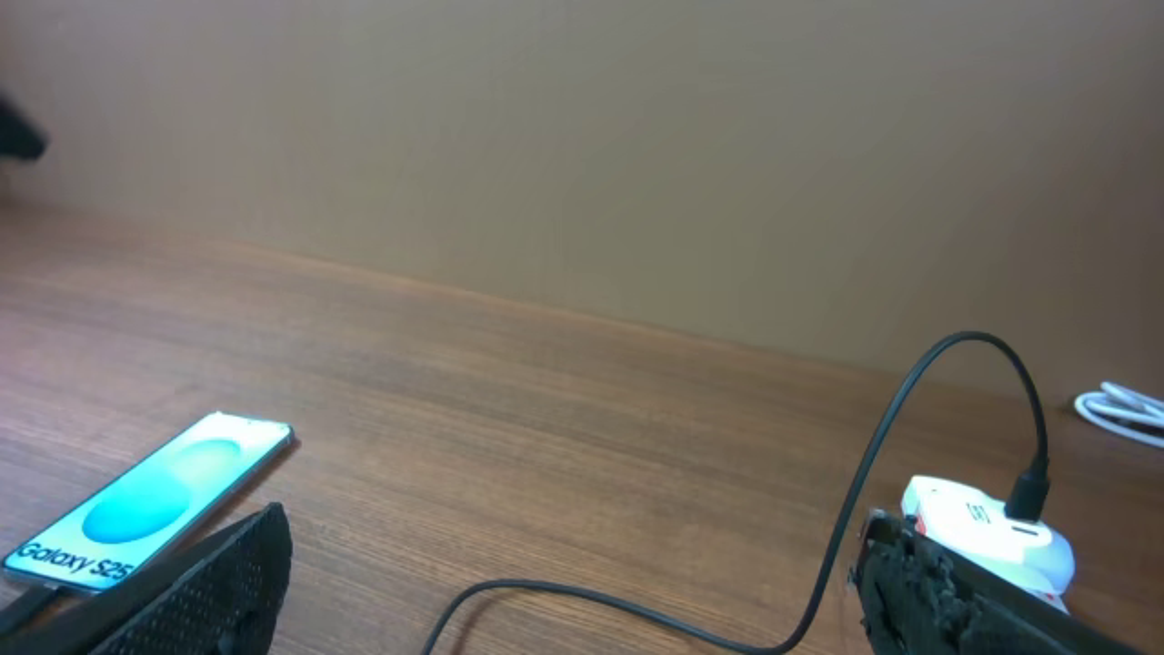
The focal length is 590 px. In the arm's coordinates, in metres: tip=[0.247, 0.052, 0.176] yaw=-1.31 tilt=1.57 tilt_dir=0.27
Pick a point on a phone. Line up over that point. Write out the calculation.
Phone: pixel (128, 524)
Spot straight below the gripper: below the picture
Gap right in the picture ≈ -0.226 m
Gap up in the picture ≈ 0.166 m
Picture right, in the arm's axes = (cos(yaw), sin(yaw)) = (cos(-1.31), sin(-1.31)) = (0.258, -0.966)
Picture up, in the arm's axes = (-sin(yaw), cos(yaw)) = (0.966, 0.258)
Move = gap right · picture right + gap up · picture up = -0.226 · (0.258, -0.966) + 0.166 · (0.966, 0.258) = (0.102, 0.261) m
New position = tip + move = (0.247, 0.052) + (0.102, 0.261) = (0.349, 0.313) m
Distance to move = √(0.102² + 0.261²) = 0.280 m
Lined up already (within 0.02 m)? 0.280 ≥ 0.02, so no
